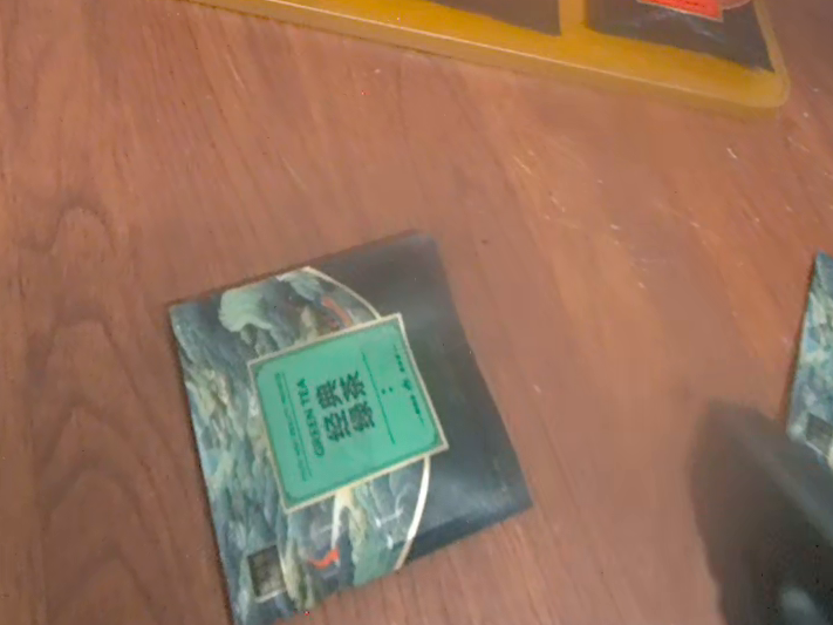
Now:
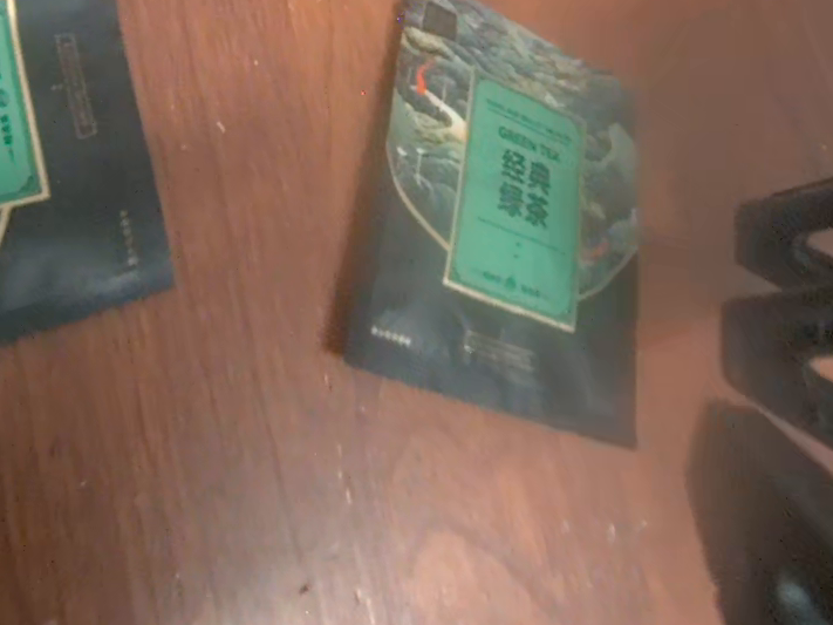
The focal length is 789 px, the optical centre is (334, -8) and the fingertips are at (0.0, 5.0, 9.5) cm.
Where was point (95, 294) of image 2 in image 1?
[487, 513]
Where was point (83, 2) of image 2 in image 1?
[438, 314]
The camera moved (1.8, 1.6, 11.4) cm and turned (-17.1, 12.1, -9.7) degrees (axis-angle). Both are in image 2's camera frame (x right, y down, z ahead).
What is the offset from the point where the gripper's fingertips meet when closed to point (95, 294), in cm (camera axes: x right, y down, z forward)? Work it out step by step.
Match in image 1: (487, 513)
Lens distortion: small
Without the rotation = (487, 513) rotated by (17.1, -12.1, 9.7) degrees = (250, 223)
Shift in x = 250 - 95 = 155 px
Pixels from centre = 250 - 334 = -84 px
Depth = (focal length * move right - pixels from centre * move ahead) / shift = (789 * 1.8 - (-84) * 11.4) / 155 = (1420.2 - (-957.6)) / 155 = 2377.8 / 155 = 15.3 cm
Right of the camera ~ -4.7 cm
Down from the camera ~ 5.5 cm
Offset = (right, down, depth) - fingertips = (-4.7, 5.5, 15.3) - (0.0, 5.0, 9.5) = (-4.7, 0.5, 5.8) cm
Between the fingers? no
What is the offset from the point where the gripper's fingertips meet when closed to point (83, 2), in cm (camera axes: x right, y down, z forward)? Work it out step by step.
Match in image 1: (438, 314)
Lens distortion: small
Without the rotation = (438, 314) rotated by (17.1, -12.1, 9.7) degrees = (236, 61)
Shift in x = 236 - 83 = 153 px
Pixels from centre = 236 - 334 = -98 px
Depth = (focal length * move right - pixels from centre * move ahead) / shift = (789 * 1.8 - (-98) * 11.4) / 153 = (1420.2 - (-1117.2)) / 153 = 2537.4 / 153 = 16.6 cm
Right of the camera = (x - centre x) * depth / focal length = (83 - 334) * 16.6 / 789 = -5.3 cm
Down from the camera = (y - centre y) * depth / focal length = (2 - (-8)) * 16.6 / 789 = 0.2 cm
Offset = (right, down, depth) - fingertips = (-5.3, 0.2, 16.6) - (0.0, 5.0, 9.5) = (-5.3, -4.8, 7.1) cm
Between the fingers? no
